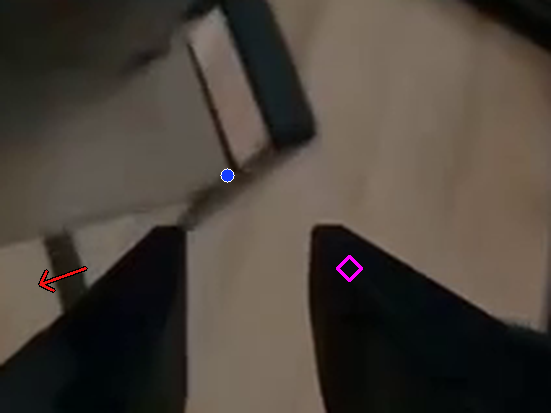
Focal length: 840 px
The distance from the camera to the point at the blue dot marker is 7.5 inches.
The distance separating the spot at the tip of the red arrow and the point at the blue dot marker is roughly 5.8 inches.
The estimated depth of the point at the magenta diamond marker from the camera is 3.7 inches.
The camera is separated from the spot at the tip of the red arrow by 12.2 inches.
